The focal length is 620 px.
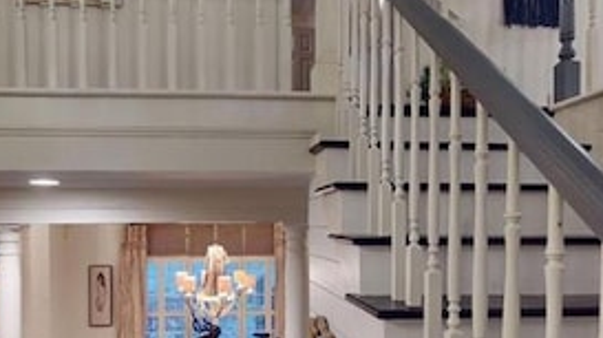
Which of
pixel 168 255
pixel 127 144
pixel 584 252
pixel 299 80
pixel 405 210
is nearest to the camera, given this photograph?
pixel 405 210

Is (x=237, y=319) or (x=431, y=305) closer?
(x=431, y=305)

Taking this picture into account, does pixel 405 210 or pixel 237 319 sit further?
pixel 237 319

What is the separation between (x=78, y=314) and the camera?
7911 millimetres

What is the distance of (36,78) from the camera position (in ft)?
10.4

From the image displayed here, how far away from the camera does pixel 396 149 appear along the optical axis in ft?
5.30

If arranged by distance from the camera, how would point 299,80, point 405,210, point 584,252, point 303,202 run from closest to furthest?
point 405,210 < point 584,252 < point 303,202 < point 299,80

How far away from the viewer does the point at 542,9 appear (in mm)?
4195

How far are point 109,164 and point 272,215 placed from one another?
1.31 m

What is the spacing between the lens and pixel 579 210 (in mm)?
840

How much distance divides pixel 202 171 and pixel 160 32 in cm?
136

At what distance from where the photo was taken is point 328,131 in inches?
95.5

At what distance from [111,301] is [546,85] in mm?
6027

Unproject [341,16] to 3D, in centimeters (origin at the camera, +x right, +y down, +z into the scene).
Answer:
(14, -55, 237)

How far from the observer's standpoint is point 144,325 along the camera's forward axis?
8.03 meters

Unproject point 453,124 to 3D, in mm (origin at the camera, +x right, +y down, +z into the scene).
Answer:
(292, -81, 1259)

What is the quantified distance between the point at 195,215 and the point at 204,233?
16.0 feet

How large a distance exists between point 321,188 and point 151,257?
646 centimetres

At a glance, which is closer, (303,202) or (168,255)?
(303,202)

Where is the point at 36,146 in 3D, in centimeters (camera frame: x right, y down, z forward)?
(-100, -8, 230)

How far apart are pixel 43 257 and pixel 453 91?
23.0ft

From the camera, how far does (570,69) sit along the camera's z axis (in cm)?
271

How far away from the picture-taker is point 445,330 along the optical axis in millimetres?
1298
